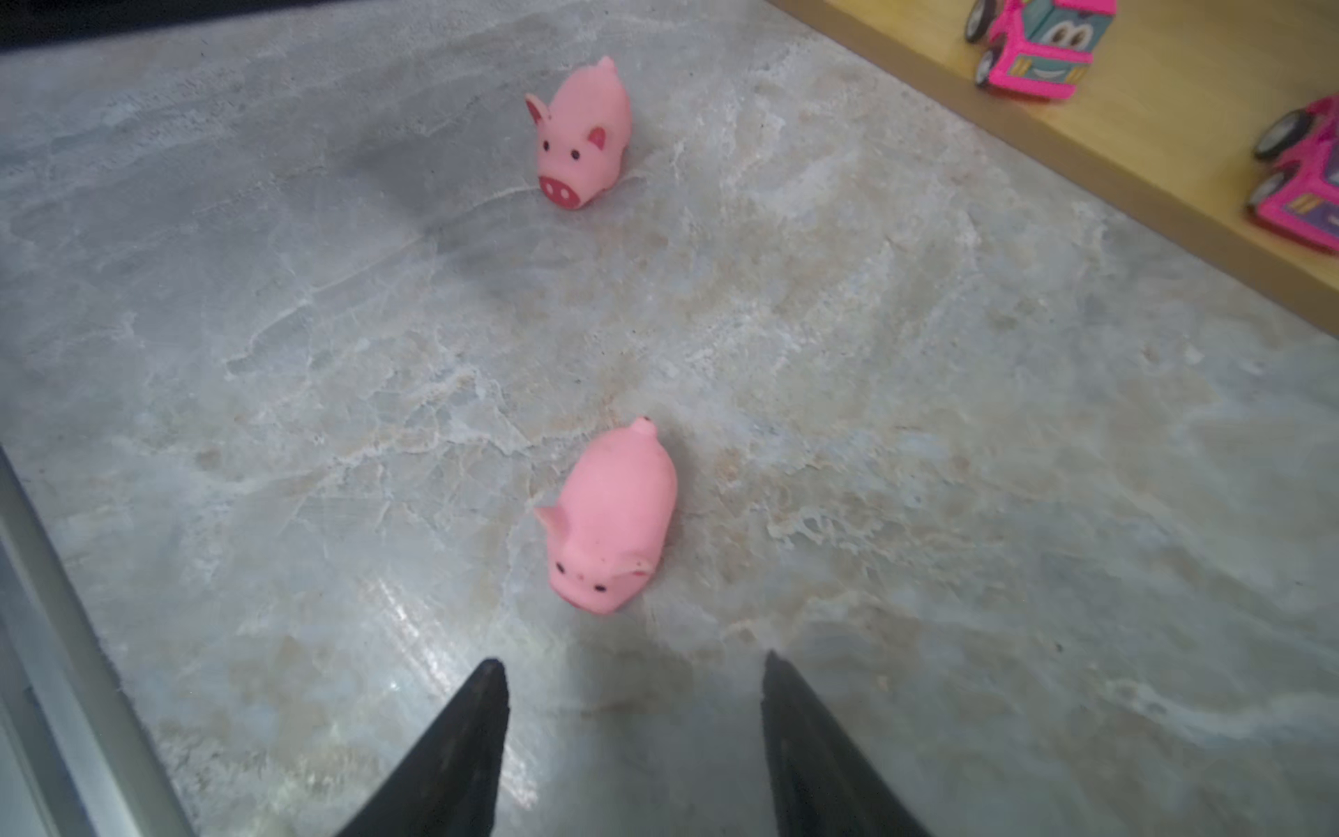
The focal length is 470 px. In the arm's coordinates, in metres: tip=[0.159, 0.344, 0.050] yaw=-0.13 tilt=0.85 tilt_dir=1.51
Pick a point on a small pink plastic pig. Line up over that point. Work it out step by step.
Small pink plastic pig: at (607, 524)
Going straight down, the gripper lands at: (638, 667)
Error right in the image ≈ -0.006 m
Error up in the image ≈ 0.032 m
Image right, in the arm's axes = (cos(yaw), sin(yaw)) = (cos(-0.13), sin(-0.13)) = (0.992, -0.130)
Image up, in the arm's axes = (-sin(yaw), cos(yaw)) = (0.130, 0.992)
Move = error right × image right + error up × image up = -0.006 × (0.992, -0.130) + 0.032 × (0.130, 0.992) = (-0.002, 0.033) m
New position = tip + move = (0.159, 0.344) + (-0.002, 0.033) = (0.157, 0.377) m
Length of the move = √((-0.002)² + 0.033²) = 0.033 m
Lined up before the move (within 0.02 m)? 0.033 ≥ 0.02, so no
